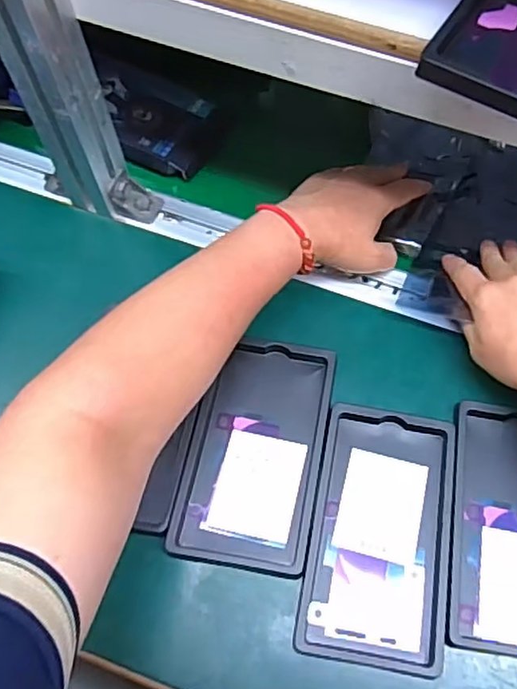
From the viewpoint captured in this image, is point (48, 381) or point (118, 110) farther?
point (118, 110)

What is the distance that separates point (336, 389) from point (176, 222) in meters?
0.212

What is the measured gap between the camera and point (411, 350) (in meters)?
0.494

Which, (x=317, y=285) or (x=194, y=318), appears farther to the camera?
(x=317, y=285)

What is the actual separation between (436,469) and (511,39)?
291mm

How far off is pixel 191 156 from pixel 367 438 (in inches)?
11.87

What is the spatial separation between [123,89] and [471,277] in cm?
37.4

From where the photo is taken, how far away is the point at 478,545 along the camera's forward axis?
42.9 centimetres

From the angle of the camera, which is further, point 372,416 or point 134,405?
point 372,416

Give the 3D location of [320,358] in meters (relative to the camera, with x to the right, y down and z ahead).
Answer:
(0.051, 0.008, 0.483)

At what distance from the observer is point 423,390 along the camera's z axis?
47.4 centimetres

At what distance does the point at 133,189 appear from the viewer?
554mm

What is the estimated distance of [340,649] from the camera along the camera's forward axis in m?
0.411

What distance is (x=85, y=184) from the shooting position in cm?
51.9

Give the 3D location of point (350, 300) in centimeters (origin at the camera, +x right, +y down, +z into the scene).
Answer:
(8.1, -4.0, 52.3)

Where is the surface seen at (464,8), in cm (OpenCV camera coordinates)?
(11.7, -19.1, 32.0)

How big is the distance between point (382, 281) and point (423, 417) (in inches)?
4.97

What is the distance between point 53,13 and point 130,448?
0.914 ft

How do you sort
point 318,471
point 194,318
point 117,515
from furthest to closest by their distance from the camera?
point 318,471
point 194,318
point 117,515

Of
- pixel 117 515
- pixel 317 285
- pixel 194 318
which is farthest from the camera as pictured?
pixel 317 285

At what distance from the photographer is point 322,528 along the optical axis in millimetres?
437

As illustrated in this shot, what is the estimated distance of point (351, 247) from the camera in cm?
47.2

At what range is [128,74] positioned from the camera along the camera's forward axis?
597 millimetres
